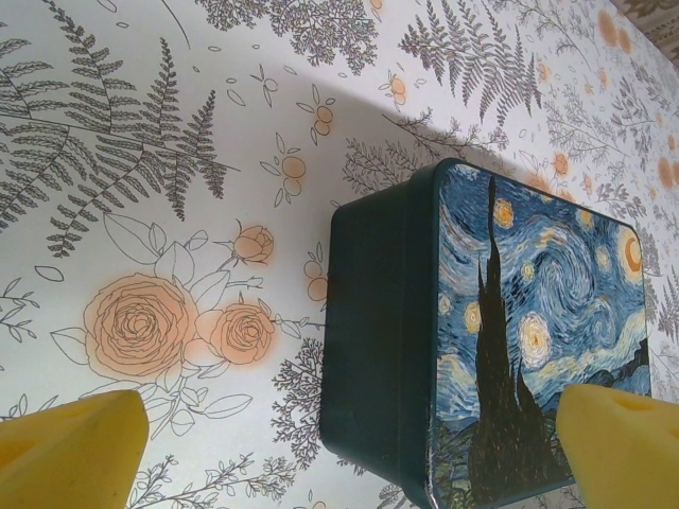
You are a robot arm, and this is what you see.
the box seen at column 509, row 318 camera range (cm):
16.4
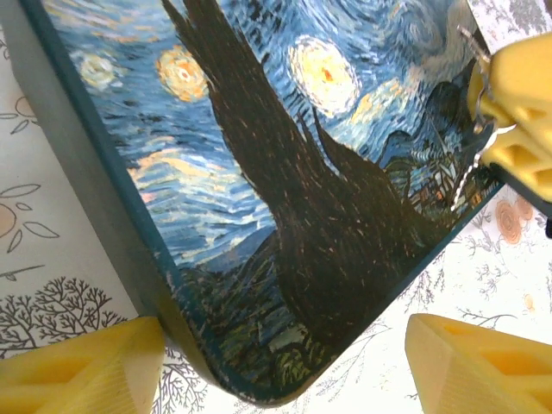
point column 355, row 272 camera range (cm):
8.0
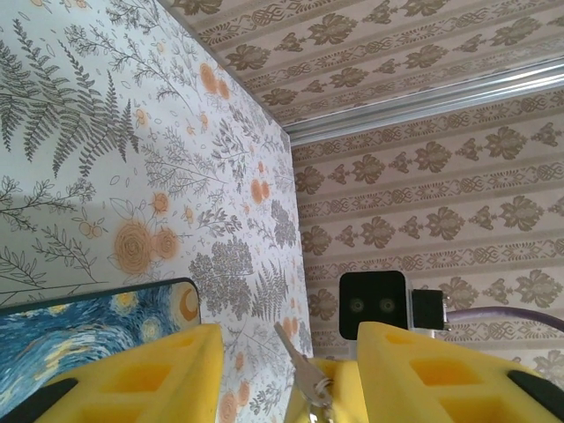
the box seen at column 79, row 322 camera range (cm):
14.7
